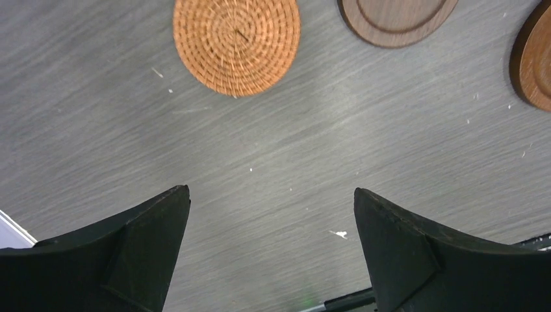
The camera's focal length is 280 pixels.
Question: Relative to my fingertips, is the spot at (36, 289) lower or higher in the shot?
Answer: Lower.

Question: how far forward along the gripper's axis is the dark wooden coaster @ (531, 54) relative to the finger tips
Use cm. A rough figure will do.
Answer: 12 centimetres.

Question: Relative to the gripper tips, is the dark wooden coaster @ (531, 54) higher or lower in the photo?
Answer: Higher.

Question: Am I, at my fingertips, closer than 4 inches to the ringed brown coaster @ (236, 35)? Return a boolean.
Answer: False

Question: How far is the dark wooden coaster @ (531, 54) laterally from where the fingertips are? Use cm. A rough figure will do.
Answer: 20 centimetres right.

